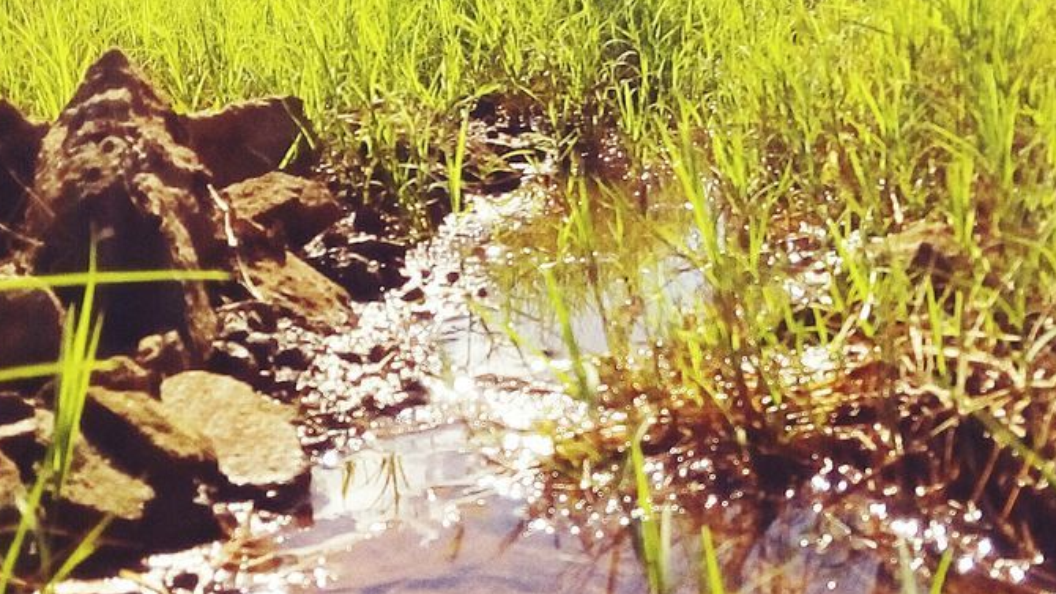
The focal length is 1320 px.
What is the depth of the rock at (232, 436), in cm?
215.0
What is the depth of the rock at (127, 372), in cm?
208.4
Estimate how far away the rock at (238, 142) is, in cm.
317.8
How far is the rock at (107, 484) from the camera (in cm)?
182.8
